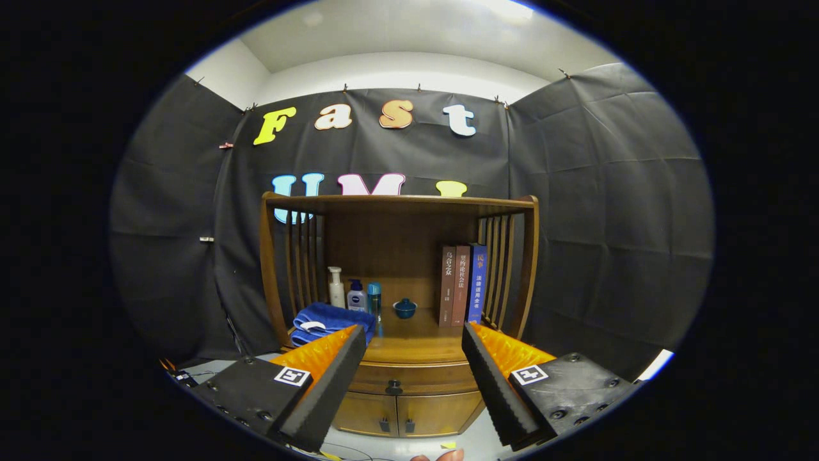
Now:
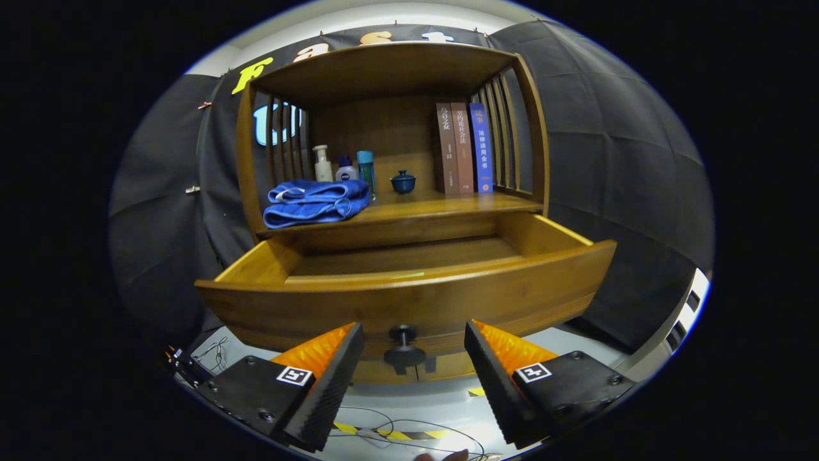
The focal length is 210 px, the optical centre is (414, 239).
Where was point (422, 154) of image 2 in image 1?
[424, 279]
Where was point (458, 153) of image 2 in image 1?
[455, 296]
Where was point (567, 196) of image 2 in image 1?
[554, 302]
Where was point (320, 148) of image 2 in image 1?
[335, 271]
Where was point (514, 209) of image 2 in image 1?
hidden
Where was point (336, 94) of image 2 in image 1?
[352, 212]
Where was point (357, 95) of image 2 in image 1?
[372, 214]
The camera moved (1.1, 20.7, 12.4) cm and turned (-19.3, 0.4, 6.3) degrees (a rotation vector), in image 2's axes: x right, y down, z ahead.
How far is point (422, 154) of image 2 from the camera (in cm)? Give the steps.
Same point in image 1: (424, 279)
Lens distortion: too large to triangulate
Depth by eye ≈ 60.2 cm
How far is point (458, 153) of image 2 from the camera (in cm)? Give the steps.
Same point in image 1: (455, 296)
Lens distortion: too large to triangulate
Depth by eye ≈ 45.5 cm
